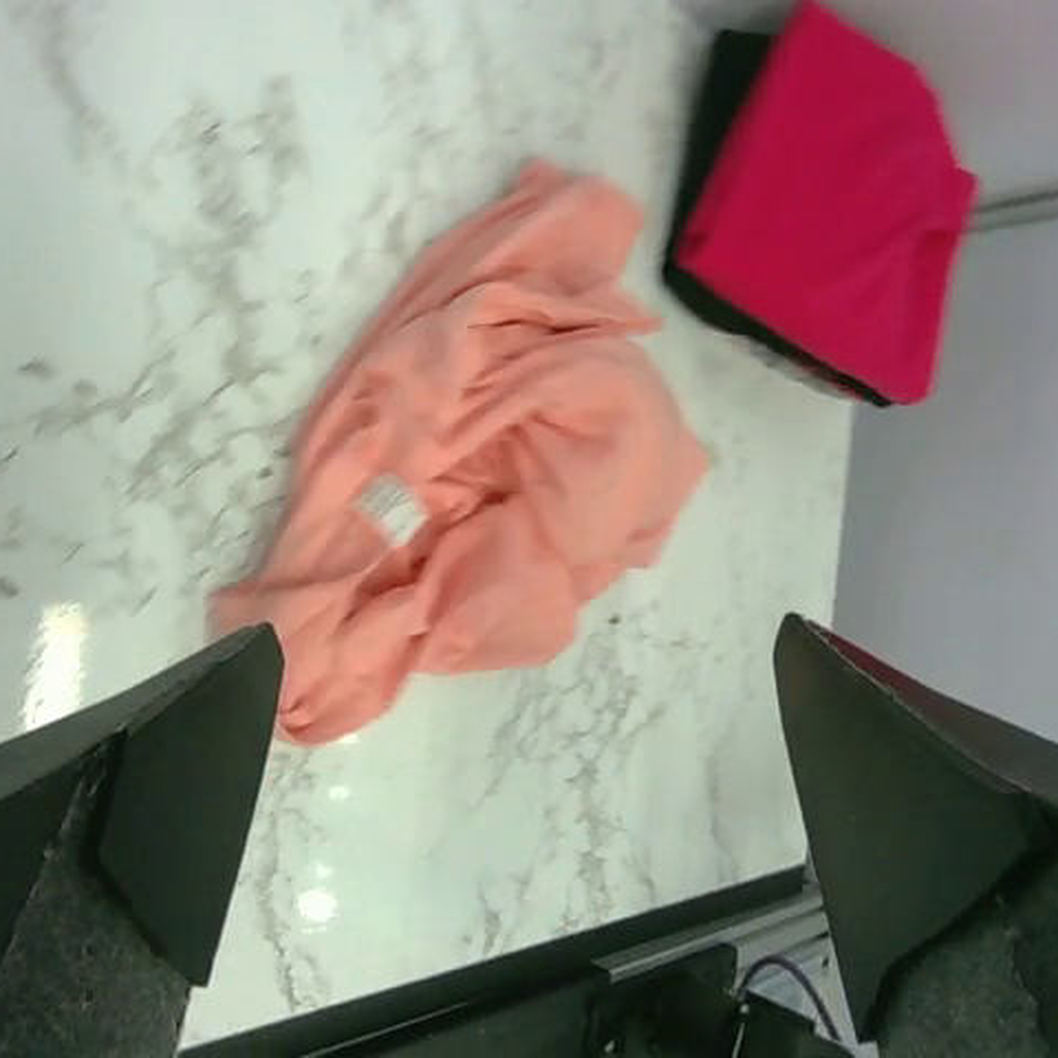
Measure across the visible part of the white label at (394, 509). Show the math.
Physical size ≈ 3.4 cm
Endpoints: (370, 482), (414, 531)
Apparent size = √((414 − 370)² + (531 − 482)²) = 66 px
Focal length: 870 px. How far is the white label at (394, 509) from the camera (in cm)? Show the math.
Depth = focal length × physical size ÷ apparent size = 870 × 3.4 ÷ 66 = 44.8 cm
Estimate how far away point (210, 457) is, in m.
0.412
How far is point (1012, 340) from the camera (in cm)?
86.0
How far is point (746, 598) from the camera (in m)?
0.763
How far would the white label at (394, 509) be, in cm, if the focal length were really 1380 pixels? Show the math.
Depth = focal length × physical size ÷ apparent size = 1380 × 3.4 ÷ 66 = 71.1 cm
